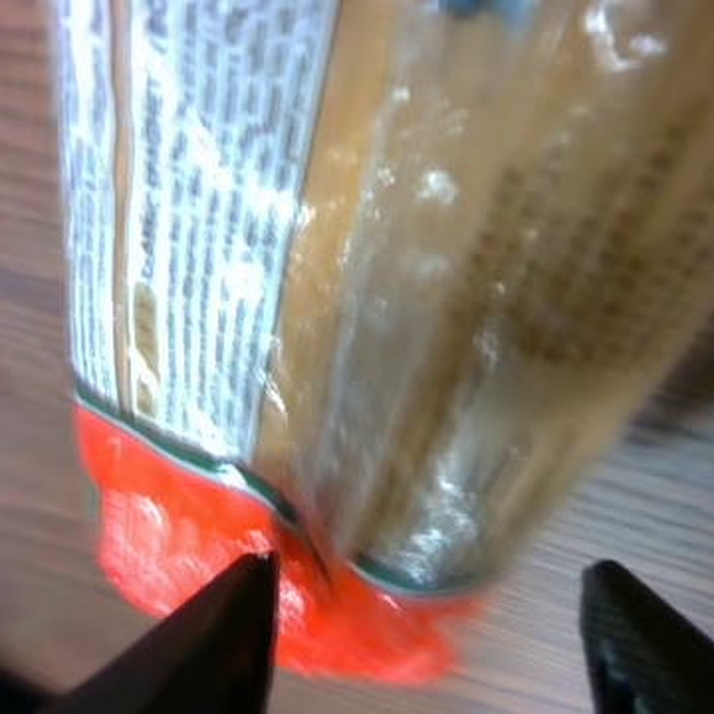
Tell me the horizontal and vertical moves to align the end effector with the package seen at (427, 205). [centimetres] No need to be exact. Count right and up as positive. +0, +6
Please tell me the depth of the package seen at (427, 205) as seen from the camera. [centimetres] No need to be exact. 6
